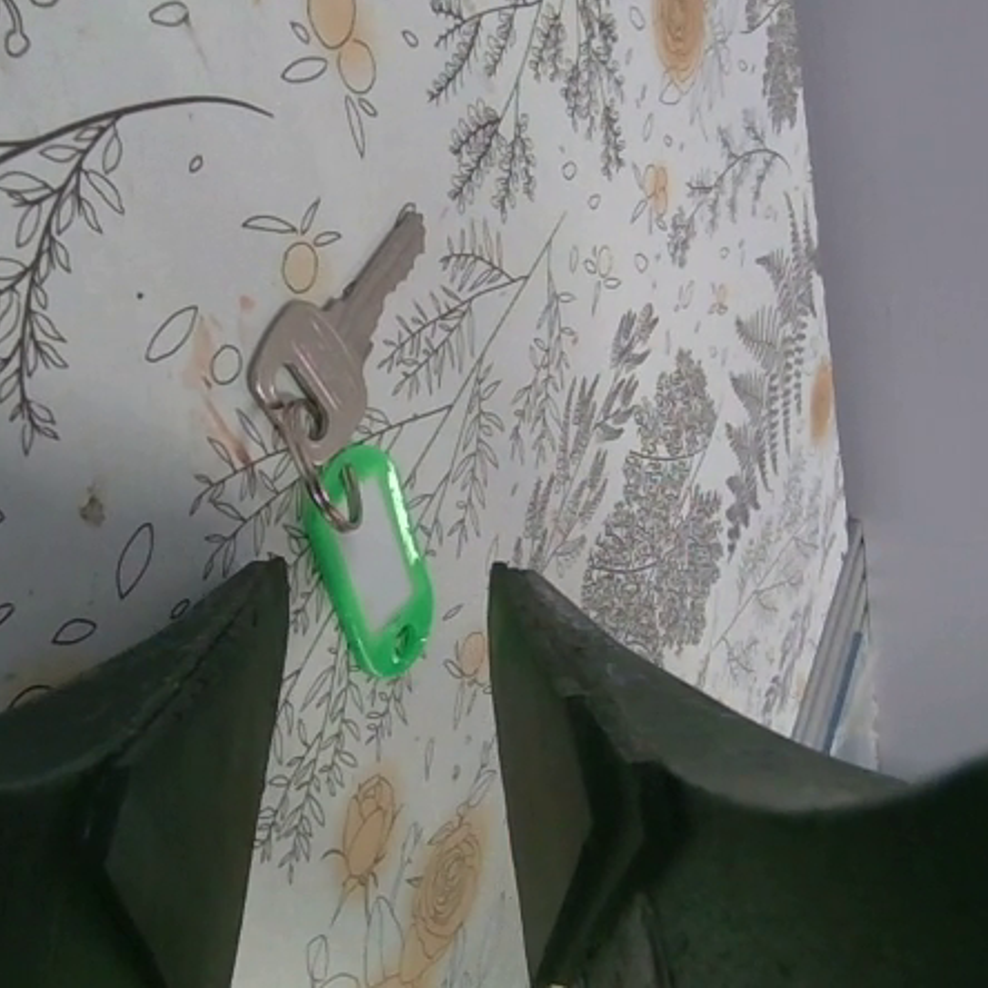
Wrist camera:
Measured perpendicular to the gripper's pointing axis, is the green plastic tag more than 0.035 meters away? Return a boolean.
False
relative to the small silver key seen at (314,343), is the green plastic tag down or up in the photo
Down
Right or left? Which way must the small silver key be moved for it to appear horizontally centred in the photo?
Right
